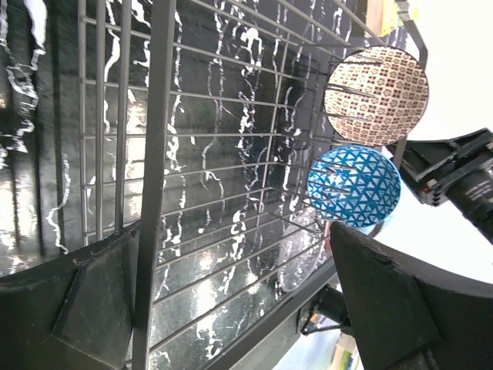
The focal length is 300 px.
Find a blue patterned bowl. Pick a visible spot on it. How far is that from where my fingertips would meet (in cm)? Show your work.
Where the fingertips would meet: at (243, 226), depth: about 14.9 cm
Blue patterned bowl: at (368, 188), depth: about 35.0 cm
Forward = object depth - fingertip depth = 35.0 - 14.9 = 20.1 cm
Right of the fingertips: about 14.3 cm
Down from the fingertips: about -1.9 cm
Distance = sqrt(forward^2 + right^2 + down^2) = sqrt(20.1^2 + 14.3^2 + (-1.9)^2) = 24.7 cm
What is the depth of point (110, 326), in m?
0.10
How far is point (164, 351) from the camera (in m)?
0.31
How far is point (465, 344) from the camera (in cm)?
6.1
